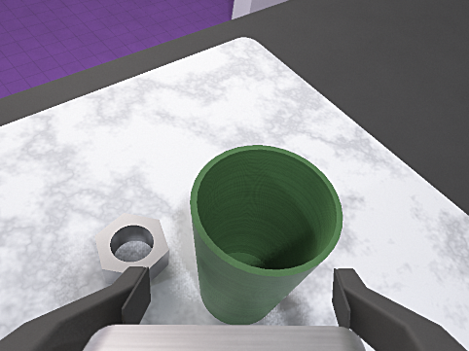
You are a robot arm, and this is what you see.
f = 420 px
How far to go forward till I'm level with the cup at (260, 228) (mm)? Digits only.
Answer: 80
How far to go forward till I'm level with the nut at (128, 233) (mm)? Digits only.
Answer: 85
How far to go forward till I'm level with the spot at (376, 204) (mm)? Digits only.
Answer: 153
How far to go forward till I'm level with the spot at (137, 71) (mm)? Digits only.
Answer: 224
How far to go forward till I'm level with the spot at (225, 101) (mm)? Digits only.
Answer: 212
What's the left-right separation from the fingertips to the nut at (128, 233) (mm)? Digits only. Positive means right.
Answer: -76
